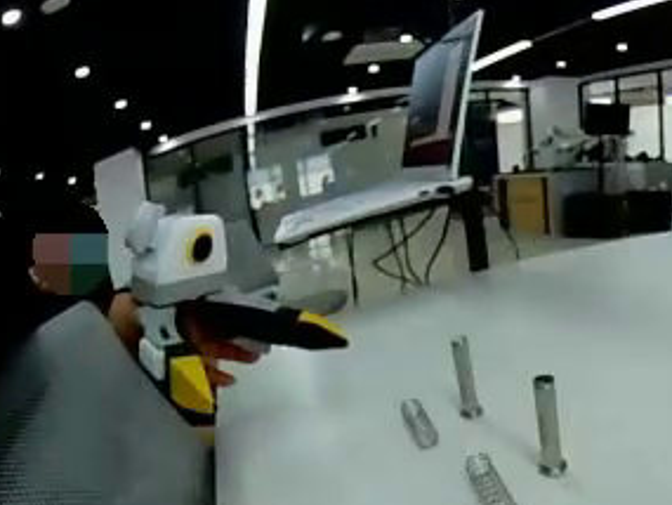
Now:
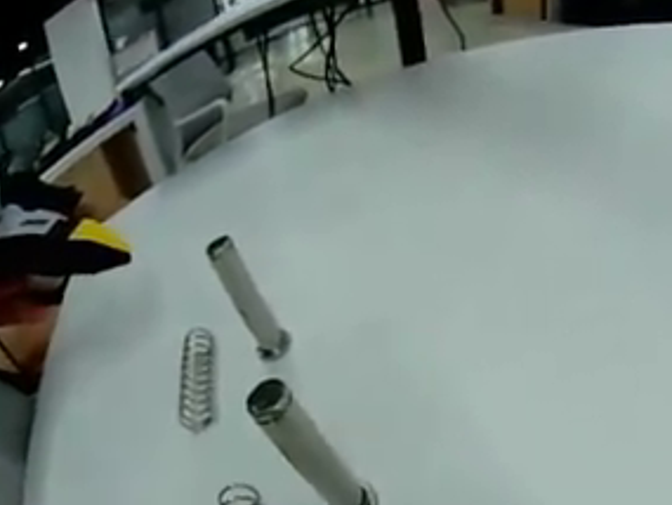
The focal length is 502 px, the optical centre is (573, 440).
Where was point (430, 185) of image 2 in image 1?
[542, 343]
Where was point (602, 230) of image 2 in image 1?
[657, 361]
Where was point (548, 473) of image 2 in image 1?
[657, 450]
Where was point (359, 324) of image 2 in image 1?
[528, 404]
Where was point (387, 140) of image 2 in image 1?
[496, 318]
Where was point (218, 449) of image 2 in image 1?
[445, 456]
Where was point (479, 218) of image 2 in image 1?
[583, 359]
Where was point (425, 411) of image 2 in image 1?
[584, 434]
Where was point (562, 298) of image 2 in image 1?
[644, 390]
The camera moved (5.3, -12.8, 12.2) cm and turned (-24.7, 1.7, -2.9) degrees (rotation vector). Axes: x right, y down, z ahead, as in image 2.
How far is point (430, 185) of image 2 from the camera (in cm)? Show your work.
In image 1: (542, 343)
Lens distortion: too large to triangulate
Estimated depth ~ 26.0 cm
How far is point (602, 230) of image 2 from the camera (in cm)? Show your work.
In image 1: (657, 361)
Lens distortion: too large to triangulate
Estimated depth ~ 22.7 cm
